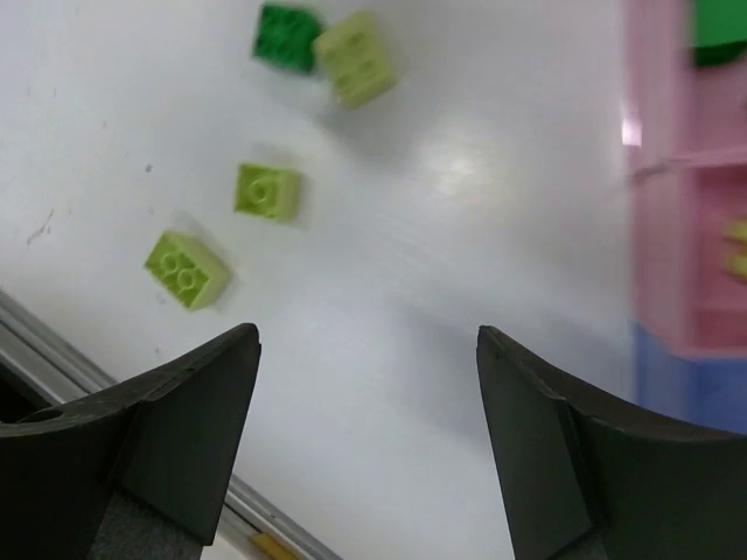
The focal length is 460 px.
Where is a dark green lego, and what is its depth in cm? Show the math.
Position in the image: (288, 28)
Opposite edges: (257, 28), (311, 42)
Size in the image = √((311 - 257)² + (42 - 28)²) = 56 px
True size ≈ 3.3 cm
Distance = focal length · true size / size in the image = 460 · 3.3 / 56 = 27.1 cm
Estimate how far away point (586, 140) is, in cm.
23.8
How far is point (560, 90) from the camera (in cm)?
23.8
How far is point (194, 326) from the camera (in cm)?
32.6
